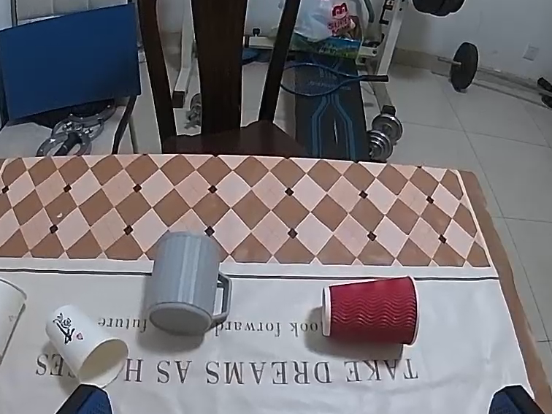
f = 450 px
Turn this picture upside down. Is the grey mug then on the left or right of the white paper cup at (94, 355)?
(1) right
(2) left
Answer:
2
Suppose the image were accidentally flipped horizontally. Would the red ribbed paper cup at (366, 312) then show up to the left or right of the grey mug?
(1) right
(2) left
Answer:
2
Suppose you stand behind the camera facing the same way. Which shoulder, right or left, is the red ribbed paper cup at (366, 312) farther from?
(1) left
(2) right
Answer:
1
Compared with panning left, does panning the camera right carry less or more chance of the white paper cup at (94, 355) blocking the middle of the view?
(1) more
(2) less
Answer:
2
